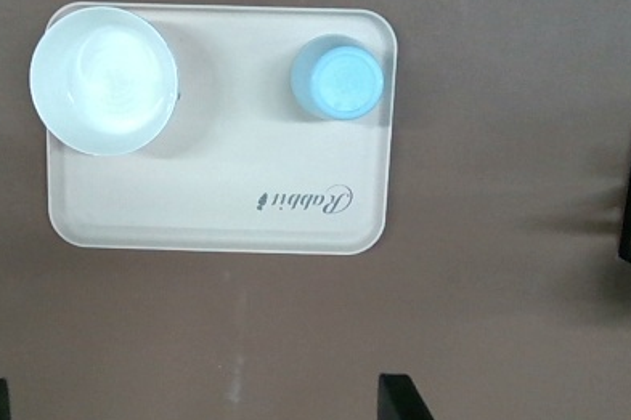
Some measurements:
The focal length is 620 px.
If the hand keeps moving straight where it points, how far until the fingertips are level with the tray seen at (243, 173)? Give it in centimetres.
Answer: Roughly 40.3 cm.
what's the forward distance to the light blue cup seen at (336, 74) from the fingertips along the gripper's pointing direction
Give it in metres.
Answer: Roughly 0.302 m.
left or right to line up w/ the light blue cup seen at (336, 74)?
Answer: Right.
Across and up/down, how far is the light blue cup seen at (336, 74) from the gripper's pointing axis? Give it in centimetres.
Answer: 8.3 cm to the right, 9.4 cm up.
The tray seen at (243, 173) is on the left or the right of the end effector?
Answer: Right.
